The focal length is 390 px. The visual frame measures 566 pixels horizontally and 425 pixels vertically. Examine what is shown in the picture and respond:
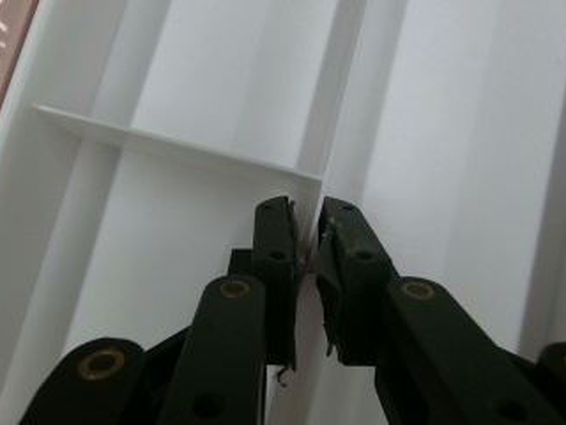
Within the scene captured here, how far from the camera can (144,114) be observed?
0.119 metres

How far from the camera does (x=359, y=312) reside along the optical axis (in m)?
0.074

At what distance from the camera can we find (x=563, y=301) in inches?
4.35

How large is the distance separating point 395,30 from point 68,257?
123 millimetres

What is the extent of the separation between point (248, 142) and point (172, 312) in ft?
0.183

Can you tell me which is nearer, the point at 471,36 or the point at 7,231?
the point at 7,231

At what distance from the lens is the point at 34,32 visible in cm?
9.4

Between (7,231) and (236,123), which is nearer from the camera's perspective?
(7,231)

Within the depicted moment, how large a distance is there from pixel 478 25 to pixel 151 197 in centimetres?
11.6

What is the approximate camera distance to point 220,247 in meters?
0.114

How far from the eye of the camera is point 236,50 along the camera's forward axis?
0.400 feet

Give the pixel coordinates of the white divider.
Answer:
[305, 183]

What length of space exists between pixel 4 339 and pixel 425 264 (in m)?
0.122

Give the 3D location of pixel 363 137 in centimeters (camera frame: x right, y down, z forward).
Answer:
(2.5, -2.3, 11.9)

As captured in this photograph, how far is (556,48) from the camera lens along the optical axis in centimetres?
12.2

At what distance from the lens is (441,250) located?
0.115 m

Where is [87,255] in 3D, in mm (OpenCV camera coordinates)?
(-59, 13, 113)
